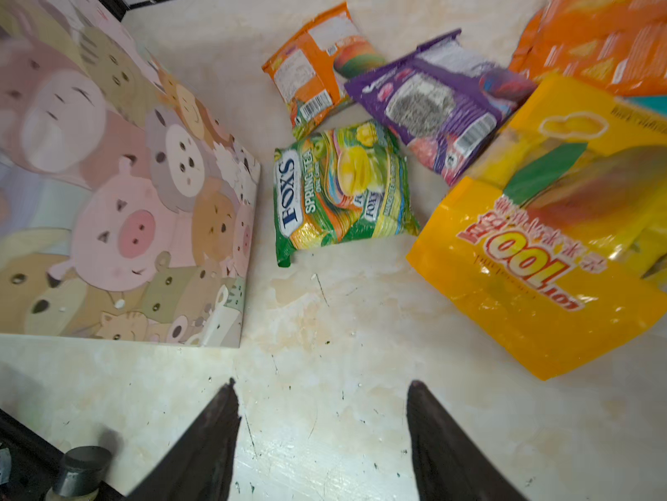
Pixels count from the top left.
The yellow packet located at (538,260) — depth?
19.2 cm
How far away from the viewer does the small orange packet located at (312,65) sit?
32.1 cm
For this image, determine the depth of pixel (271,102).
37.5 cm
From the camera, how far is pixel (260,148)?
35.7 cm
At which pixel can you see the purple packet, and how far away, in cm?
(438,103), 24.7 cm
